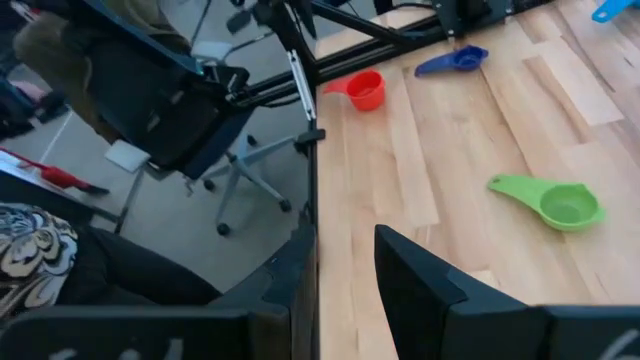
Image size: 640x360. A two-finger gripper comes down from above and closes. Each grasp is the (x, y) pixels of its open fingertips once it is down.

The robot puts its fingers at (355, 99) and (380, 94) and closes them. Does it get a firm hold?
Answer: No

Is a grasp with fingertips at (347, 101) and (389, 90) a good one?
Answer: Yes

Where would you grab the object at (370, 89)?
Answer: [[347, 104], [388, 87]]

